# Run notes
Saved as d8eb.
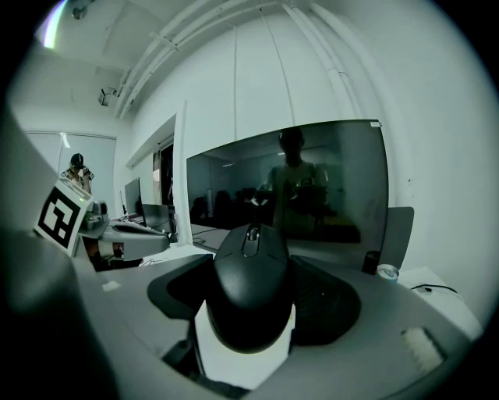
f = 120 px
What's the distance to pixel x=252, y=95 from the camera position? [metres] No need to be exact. About 0.51 m from the camera.
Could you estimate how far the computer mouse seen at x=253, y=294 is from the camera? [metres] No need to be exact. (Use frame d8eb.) It's roughly 0.07 m from the lens.
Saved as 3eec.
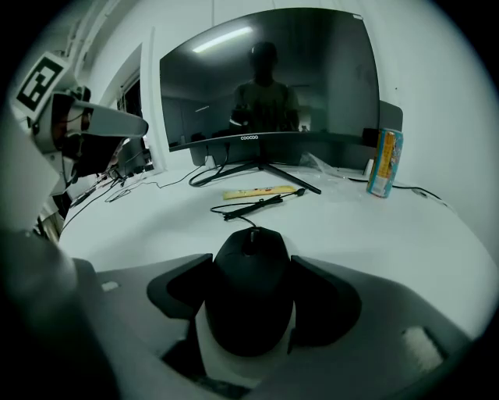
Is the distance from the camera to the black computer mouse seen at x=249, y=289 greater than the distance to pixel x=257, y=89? No.
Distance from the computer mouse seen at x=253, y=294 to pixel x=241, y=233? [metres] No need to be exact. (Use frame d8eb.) About 0.06 m.
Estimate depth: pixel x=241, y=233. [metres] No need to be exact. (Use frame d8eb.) I'd say 0.12 m.
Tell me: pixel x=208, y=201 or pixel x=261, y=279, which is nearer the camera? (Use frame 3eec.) pixel x=261, y=279
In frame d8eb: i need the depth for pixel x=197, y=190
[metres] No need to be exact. Close to 0.40 m.
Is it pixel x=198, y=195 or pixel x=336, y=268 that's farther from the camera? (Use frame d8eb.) Pixel x=198, y=195, it's more distant.
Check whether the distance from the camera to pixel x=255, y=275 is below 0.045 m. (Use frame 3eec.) No.
